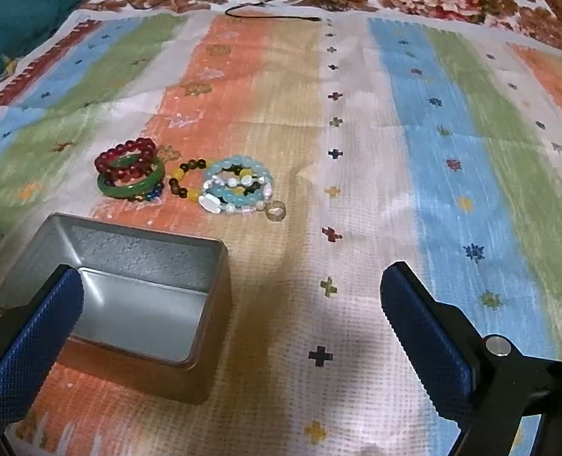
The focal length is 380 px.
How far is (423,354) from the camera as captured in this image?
0.089 meters

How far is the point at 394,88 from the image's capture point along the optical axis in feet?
1.589

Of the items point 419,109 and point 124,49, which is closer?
point 419,109

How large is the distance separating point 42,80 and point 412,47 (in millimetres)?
679

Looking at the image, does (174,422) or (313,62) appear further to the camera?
(313,62)

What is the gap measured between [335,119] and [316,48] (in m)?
0.224

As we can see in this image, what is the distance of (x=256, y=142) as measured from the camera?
0.413m

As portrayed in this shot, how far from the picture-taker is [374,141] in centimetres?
41.0

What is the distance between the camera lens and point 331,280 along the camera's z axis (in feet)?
0.964

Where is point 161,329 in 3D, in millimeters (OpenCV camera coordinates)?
(-87, 78, 263)

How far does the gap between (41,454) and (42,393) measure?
0.049 metres

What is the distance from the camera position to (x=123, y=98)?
45.2 cm

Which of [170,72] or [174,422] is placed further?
[170,72]

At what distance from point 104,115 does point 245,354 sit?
1.207 ft

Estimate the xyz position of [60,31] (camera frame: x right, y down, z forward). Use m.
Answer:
(-0.515, -0.451, 0.679)

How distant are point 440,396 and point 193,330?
0.708ft

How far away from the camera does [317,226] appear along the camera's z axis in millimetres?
333

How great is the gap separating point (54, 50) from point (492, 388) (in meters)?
0.857

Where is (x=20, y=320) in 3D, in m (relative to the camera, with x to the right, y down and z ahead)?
(-0.062, 0.025, 0.073)

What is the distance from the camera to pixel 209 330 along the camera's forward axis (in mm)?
211

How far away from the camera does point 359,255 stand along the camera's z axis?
12.31 inches

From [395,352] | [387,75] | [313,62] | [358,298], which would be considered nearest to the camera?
[395,352]

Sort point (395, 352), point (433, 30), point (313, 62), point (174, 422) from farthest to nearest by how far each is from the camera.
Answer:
point (433, 30) > point (313, 62) > point (395, 352) > point (174, 422)
